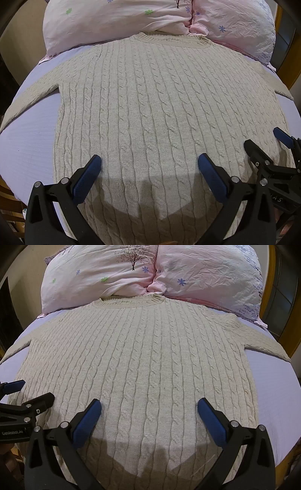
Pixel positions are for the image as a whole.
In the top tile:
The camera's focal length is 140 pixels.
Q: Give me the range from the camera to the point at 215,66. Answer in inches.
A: ~7.8in
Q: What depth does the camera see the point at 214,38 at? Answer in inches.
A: ~12.1in
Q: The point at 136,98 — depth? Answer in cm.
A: ~14.9cm
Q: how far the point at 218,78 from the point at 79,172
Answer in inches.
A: ~8.6in
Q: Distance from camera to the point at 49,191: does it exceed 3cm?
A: yes
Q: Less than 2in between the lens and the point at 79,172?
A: no
